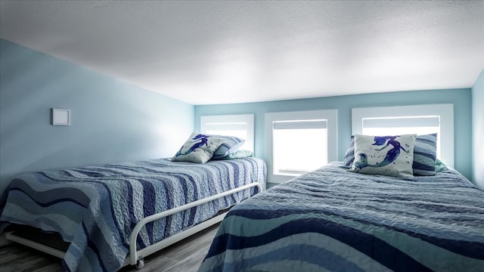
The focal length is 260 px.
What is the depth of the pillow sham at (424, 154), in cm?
197.9
